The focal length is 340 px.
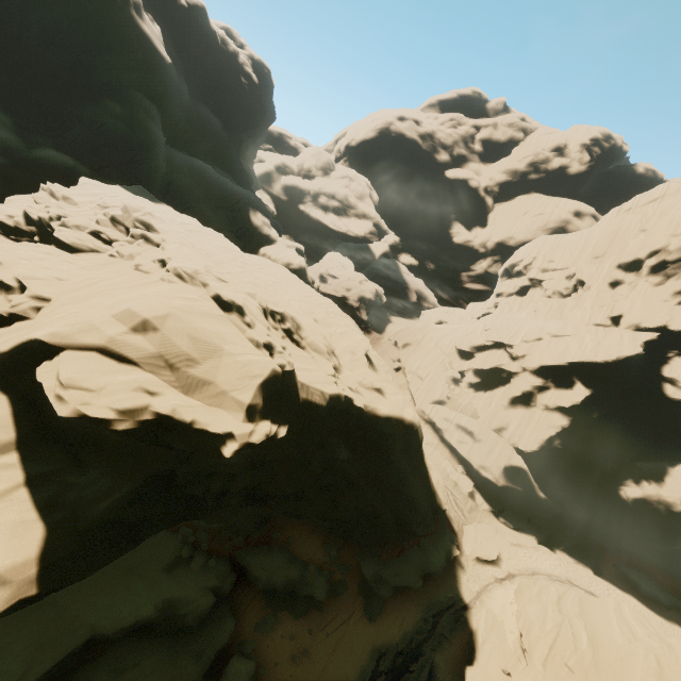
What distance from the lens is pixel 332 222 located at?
77500 mm

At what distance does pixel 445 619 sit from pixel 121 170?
45.1 metres

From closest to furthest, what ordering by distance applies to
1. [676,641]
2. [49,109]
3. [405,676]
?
[676,641]
[405,676]
[49,109]

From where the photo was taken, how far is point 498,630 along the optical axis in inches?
878

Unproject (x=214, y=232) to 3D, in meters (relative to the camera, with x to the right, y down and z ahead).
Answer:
(-11.14, -9.55, 30.09)

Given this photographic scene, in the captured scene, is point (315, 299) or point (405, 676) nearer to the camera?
point (405, 676)

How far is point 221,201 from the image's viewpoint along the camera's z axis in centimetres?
4288

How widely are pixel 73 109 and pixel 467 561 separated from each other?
51.4 metres

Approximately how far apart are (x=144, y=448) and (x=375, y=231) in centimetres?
7388

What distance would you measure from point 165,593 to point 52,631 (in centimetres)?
441

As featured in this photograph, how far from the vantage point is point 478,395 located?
1615 inches

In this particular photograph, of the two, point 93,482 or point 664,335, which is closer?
point 93,482

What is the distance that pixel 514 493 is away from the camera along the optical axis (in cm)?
3381

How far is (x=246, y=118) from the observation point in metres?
52.8

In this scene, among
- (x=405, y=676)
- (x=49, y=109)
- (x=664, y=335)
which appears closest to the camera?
(x=405, y=676)

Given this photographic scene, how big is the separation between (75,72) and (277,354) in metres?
35.4

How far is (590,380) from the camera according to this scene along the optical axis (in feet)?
110

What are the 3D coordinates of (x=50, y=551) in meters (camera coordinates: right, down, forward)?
(-7.23, 5.27, 8.49)

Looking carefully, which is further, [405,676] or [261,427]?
[405,676]

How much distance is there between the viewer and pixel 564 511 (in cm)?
3391

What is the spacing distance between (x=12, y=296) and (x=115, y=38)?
3328 centimetres

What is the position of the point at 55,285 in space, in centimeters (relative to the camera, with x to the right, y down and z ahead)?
(-1137, -219, 1360)

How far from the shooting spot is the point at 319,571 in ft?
70.2
